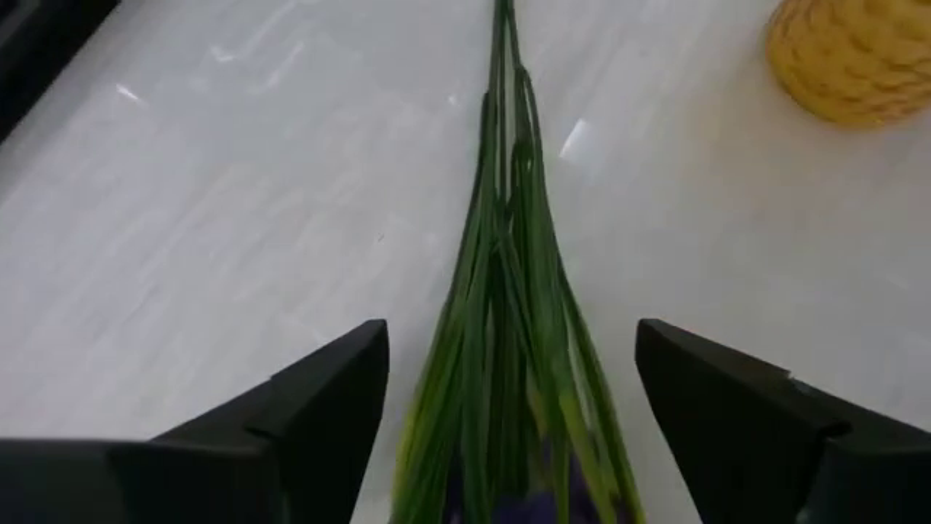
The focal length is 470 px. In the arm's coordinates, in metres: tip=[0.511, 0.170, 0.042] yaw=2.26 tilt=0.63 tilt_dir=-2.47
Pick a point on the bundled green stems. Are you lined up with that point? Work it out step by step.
Bundled green stems: at (502, 335)
Where the gripper would land if it went straight down: (504, 358)
Gap right in the image: about 0.000 m
Gap up in the image: about 0.006 m
Image right, in the arm's axes = (cos(yaw), sin(yaw)) = (cos(2.26), sin(2.26)) = (-0.636, 0.772)
Image up, in the arm's axes = (-sin(yaw), cos(yaw)) = (-0.772, -0.636)
Move = gap right * image right + gap up * image up = 0.000 * (-0.636, 0.772) + 0.006 * (-0.772, -0.636) = (-0.005, -0.004) m
Target = tip + move = (0.511, 0.170) + (-0.005, -0.004) = (0.506, 0.166) m
Distance to move = sqrt((-0.005)^2 + (-0.004)^2) = 0.006 m
Lined up (within 0.02 m)? 0.006 < 0.02, so yes
